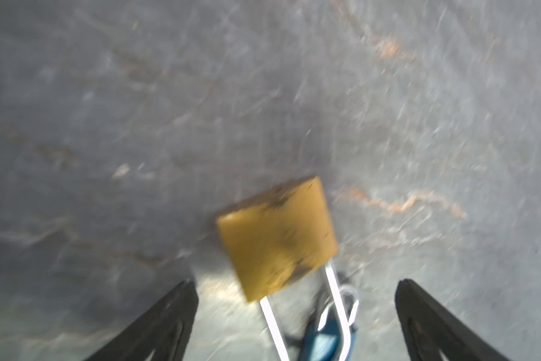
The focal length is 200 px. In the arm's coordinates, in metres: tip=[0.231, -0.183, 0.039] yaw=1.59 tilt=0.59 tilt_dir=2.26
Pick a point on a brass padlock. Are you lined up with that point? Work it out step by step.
Brass padlock: pixel (277, 237)
Where the gripper would land: (279, 281)
Error right in the picture ≈ -0.001 m
Error up in the picture ≈ 0.022 m
Picture right, in the arm's axes = (cos(yaw), sin(yaw)) = (cos(1.59), sin(1.59)) = (-0.019, 1.000)
Picture up, in the arm's axes = (-sin(yaw), cos(yaw)) = (-1.000, -0.019)
Move = error right × picture right + error up × picture up = -0.001 × (-0.019, 1.000) + 0.022 × (-1.000, -0.019) = (-0.022, -0.001) m
New position = tip + move = (0.231, -0.183) + (-0.022, -0.001) = (0.209, -0.184) m
Distance to move = √((-0.022)² + (-0.001)²) = 0.022 m
Lined up (within 0.02 m)? 0.022 ≥ 0.02, so no
